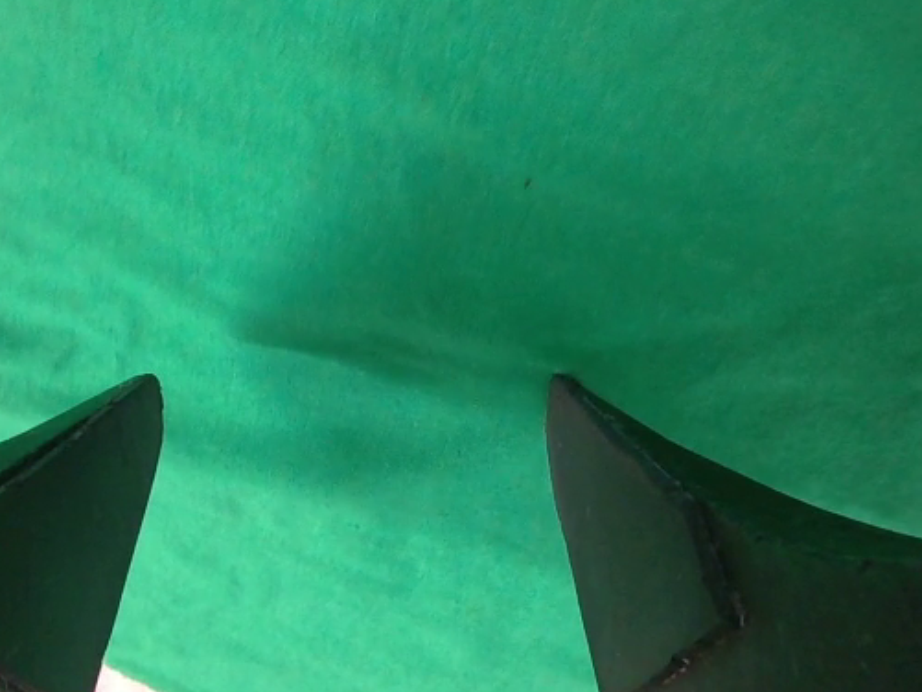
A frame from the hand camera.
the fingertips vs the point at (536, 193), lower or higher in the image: lower
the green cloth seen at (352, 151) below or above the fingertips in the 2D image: above
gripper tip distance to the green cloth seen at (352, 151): 49 mm
